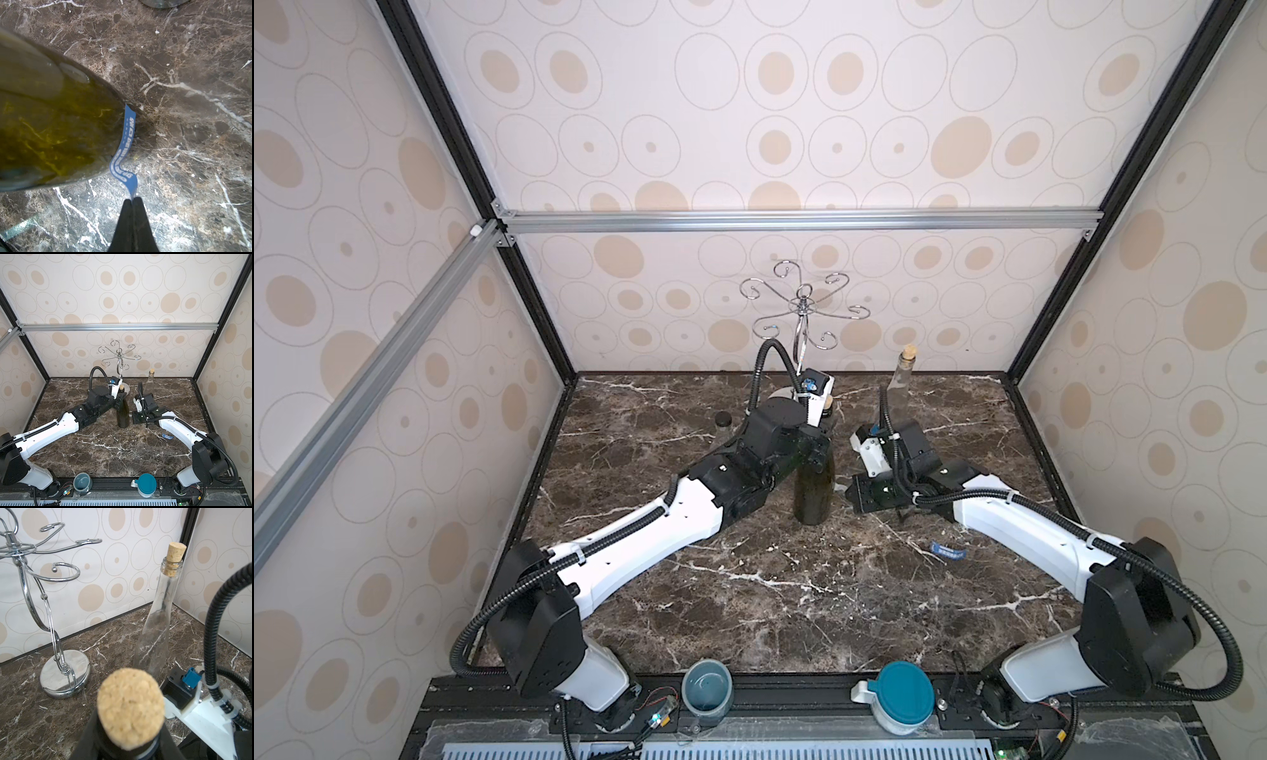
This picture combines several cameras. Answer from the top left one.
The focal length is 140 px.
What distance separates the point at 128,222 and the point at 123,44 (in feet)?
0.82

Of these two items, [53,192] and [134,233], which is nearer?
[134,233]

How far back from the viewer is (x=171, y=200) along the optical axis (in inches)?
7.66

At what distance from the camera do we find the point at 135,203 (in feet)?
0.28

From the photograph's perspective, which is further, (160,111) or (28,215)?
(28,215)

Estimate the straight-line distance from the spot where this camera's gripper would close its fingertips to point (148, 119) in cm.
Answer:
13.9

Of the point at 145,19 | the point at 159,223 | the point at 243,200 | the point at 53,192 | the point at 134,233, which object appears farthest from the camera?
the point at 53,192

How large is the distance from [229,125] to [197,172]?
70mm

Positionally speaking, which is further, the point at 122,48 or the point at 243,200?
the point at 122,48

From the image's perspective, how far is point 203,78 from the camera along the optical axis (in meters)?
0.19

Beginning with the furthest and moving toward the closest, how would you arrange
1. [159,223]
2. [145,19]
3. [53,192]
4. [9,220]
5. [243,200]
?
[9,220]
[53,192]
[145,19]
[159,223]
[243,200]

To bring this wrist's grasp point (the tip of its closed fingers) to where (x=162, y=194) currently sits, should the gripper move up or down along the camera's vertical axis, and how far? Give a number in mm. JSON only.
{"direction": "down", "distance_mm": 41}

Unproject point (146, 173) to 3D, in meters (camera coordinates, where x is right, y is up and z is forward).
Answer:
(0.031, -0.066, 0.212)

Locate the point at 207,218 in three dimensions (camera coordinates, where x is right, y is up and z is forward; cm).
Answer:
(10.4, -11.0, 17.6)

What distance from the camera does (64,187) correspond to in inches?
10.52

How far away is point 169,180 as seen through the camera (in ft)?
0.65

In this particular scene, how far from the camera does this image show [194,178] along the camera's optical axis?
186 mm

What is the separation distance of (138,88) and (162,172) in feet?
0.42

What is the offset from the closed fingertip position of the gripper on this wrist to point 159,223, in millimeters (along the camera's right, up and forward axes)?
(43, -78, 102)

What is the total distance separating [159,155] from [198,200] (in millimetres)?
73

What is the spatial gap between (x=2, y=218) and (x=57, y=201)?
0.16 meters

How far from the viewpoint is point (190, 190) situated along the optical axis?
187 millimetres

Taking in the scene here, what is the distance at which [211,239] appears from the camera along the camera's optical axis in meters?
0.17

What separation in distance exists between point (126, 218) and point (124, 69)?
0.708ft

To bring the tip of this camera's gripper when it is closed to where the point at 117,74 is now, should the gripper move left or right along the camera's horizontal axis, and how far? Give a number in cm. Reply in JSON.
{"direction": "left", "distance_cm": 2.0}

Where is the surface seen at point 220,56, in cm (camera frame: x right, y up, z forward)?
(13.0, 8.9, 18.7)

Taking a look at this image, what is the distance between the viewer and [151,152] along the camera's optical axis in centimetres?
21.1
